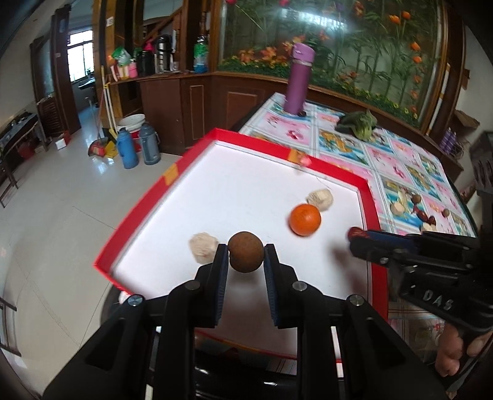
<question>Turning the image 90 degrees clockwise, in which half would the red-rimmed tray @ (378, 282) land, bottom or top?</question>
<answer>bottom</answer>
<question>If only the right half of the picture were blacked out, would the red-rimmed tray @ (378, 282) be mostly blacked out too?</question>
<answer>yes</answer>
